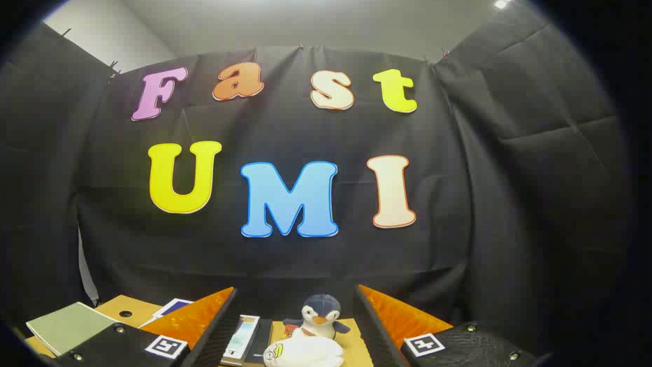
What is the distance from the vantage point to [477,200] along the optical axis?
77.8cm

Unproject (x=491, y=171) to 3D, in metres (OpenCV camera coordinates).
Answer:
(0.659, -0.069, 0.735)

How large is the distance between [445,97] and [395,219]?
2.363ft

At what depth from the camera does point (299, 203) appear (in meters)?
0.797

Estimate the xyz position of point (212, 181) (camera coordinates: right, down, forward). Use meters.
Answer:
(-0.422, -0.015, 0.781)

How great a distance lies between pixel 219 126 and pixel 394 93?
0.762 meters

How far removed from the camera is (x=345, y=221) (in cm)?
79.9

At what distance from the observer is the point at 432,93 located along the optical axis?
928 millimetres

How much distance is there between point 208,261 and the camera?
72.2 cm

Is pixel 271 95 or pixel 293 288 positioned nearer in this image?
pixel 293 288

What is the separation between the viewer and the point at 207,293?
69.3 centimetres

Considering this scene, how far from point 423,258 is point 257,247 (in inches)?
24.88

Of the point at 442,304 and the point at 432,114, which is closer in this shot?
the point at 442,304

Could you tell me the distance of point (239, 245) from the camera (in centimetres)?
75.1

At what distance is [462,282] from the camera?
746mm

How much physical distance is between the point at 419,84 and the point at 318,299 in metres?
1.081

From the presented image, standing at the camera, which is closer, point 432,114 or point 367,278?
point 367,278
